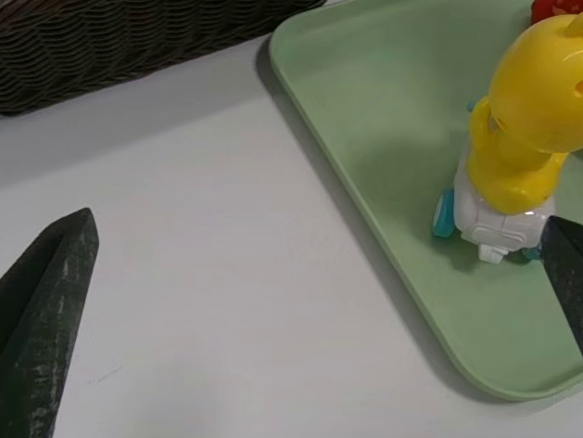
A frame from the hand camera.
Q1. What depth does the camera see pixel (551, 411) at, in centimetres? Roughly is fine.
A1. 27cm

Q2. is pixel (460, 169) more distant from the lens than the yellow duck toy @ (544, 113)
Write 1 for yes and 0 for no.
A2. 1

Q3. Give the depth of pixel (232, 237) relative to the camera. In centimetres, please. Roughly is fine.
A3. 31cm

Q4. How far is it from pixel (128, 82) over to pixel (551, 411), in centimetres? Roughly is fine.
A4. 30cm

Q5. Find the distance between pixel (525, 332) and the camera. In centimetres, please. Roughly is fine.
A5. 29cm

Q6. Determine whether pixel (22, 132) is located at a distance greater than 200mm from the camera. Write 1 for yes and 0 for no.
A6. 1

